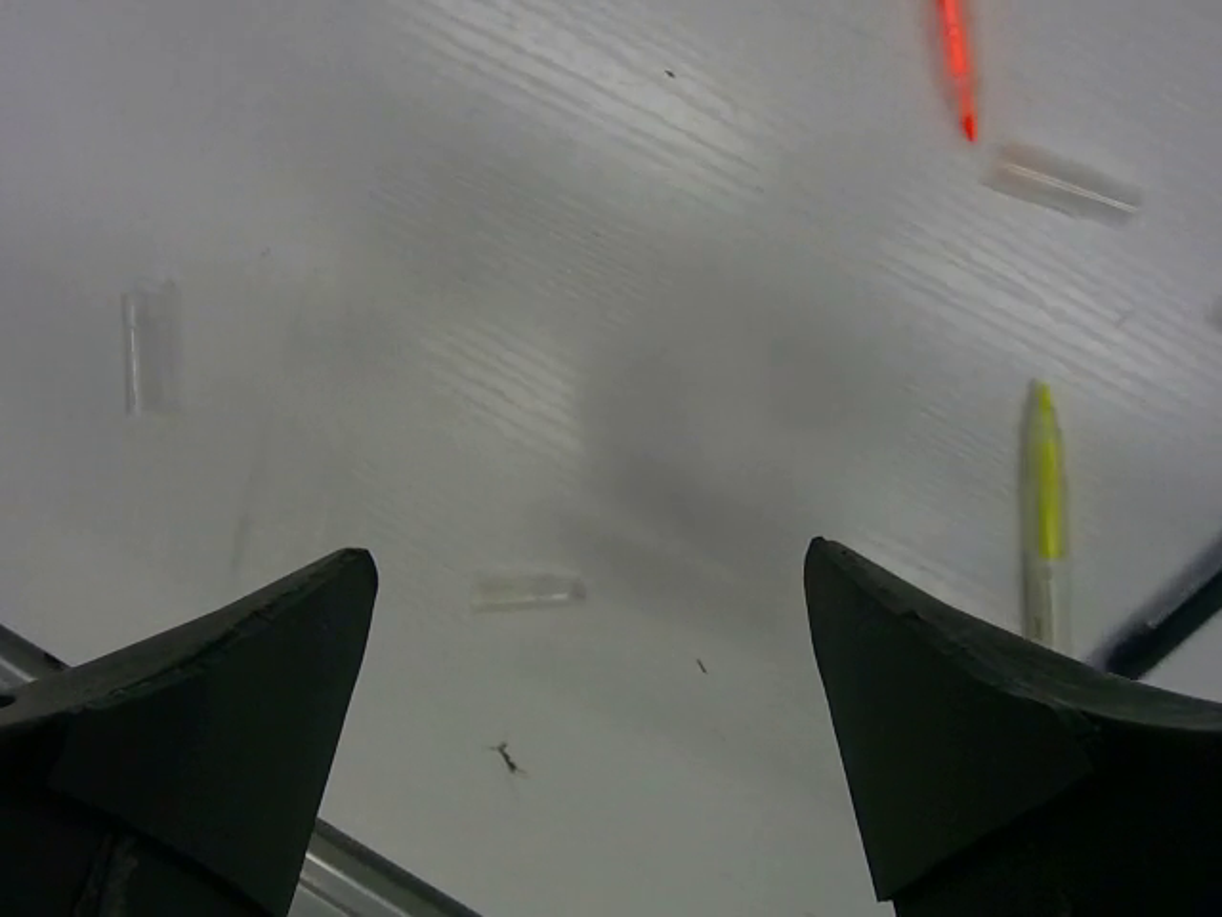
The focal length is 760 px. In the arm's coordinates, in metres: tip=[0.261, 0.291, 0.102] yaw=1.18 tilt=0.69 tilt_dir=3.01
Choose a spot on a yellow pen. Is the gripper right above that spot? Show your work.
Yellow pen: at (1045, 553)
Spot straight below the gripper: (651, 475)
Error right in the image ~ 0.109 m
Error up in the image ~ -0.018 m
Image right, in the arm's axes = (cos(yaw), sin(yaw)) = (cos(1.18), sin(1.18)) = (0.381, 0.925)
Image up, in the arm's axes = (-sin(yaw), cos(yaw)) = (-0.925, 0.381)
Move = error right * image right + error up * image up = 0.109 * (0.381, 0.925) + (-0.018) * (-0.925, 0.381) = (0.058, 0.094) m
Target = tip + move = (0.261, 0.291) + (0.058, 0.094) = (0.319, 0.385) m
Length of the move = sqrt(0.058**2 + 0.094**2) = 0.110 m
Lined up (within 0.02 m)? 0.110 >= 0.02, so no
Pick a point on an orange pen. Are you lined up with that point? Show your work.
Orange pen: at (969, 109)
Spot straight below the gripper: (651, 475)
Error right in the image ~ 0.080 m
Error up in the image ~ 0.095 m
Image right, in the arm's axes = (cos(yaw), sin(yaw)) = (cos(1.18), sin(1.18)) = (0.381, 0.925)
Image up, in the arm's axes = (-sin(yaw), cos(yaw)) = (-0.925, 0.381)
Move = error right * image right + error up * image up = 0.080 * (0.381, 0.925) + 0.095 * (-0.925, 0.381) = (-0.057, 0.110) m
Target = tip + move = (0.261, 0.291) + (-0.057, 0.110) = (0.204, 0.401) m
Length of the move = sqrt((-0.057)**2 + 0.110**2) = 0.124 m
Lined up (within 0.02 m)? 0.124 >= 0.02, so no
